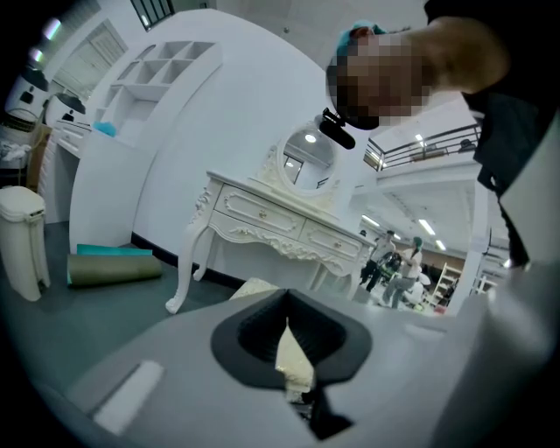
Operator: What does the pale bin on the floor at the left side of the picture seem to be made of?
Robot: Plastic
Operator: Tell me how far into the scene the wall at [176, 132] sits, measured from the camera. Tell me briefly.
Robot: Depth: 738 mm.
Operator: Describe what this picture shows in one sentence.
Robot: A wide-angle view from a gripper shows a bright indoor space with an ornate white vanity, a person leaning in at the upper right, and other people in the background.
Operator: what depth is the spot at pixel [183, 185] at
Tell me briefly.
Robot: Looks like 817 mm.
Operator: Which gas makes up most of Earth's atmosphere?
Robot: Nitrogen
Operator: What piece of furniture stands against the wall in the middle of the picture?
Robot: It is an ornate white dressing table with drawers and a mirror.
